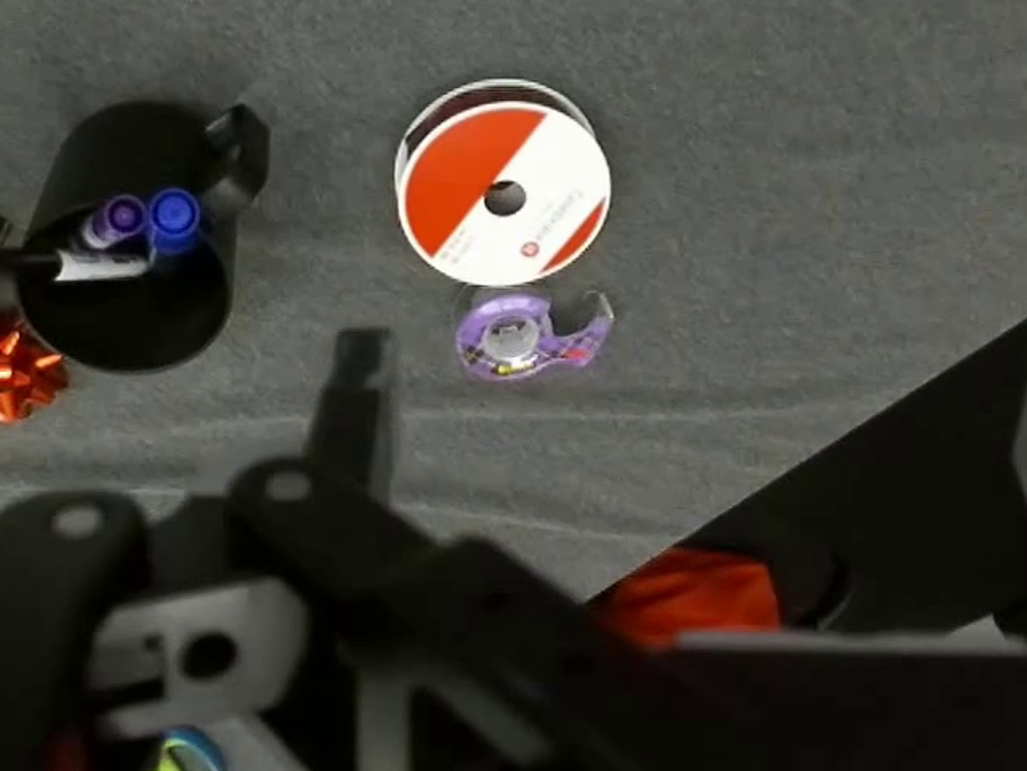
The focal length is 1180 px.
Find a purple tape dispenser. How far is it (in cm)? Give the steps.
Position in the image: (523, 332)
Opposite edges: (457, 335), (608, 335)
Span in pixels = 608 - 457 = 151 px
Physical span ~ 7.8 cm
Depth = focal length * physical span / span in pixels = 1180 * 7.8 / 151 = 61.0 cm
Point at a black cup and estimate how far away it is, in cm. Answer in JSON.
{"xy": [130, 324], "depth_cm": 49.5}
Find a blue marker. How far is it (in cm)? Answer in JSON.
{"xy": [173, 209], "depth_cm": 37.2}
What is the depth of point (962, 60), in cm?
56.6
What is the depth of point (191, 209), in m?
0.375
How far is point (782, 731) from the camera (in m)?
0.079
